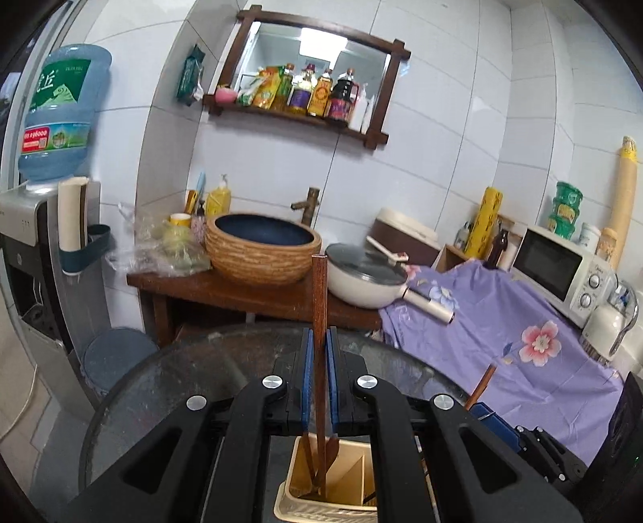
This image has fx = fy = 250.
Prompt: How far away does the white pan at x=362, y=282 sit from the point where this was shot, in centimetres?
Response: 69.1 centimetres

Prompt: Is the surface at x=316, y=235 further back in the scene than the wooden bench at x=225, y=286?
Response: yes

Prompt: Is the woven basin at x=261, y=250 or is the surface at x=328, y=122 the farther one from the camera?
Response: the surface at x=328, y=122

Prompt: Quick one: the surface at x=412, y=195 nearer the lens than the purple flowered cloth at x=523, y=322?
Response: no

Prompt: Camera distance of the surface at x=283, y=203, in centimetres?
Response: 100.9 centimetres

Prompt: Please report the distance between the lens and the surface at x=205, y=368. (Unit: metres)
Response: 0.400 metres

